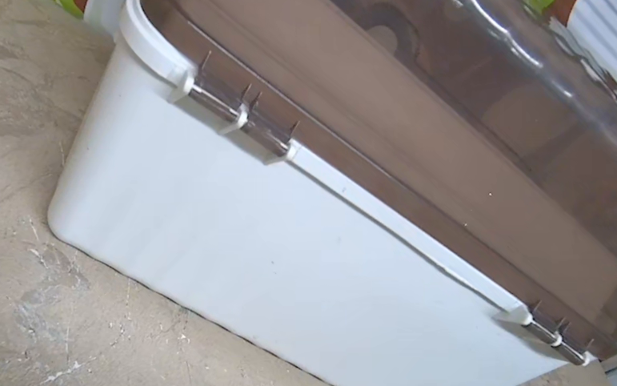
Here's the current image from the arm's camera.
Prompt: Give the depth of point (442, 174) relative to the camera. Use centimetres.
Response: About 27.3 centimetres

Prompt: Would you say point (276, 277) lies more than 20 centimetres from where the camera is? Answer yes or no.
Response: Yes

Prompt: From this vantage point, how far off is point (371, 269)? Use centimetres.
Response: About 30.0 centimetres

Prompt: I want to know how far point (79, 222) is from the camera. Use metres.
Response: About 0.276 metres

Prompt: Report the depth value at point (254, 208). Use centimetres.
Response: About 27.0 centimetres

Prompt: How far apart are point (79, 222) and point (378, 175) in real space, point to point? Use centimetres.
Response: About 15.5 centimetres

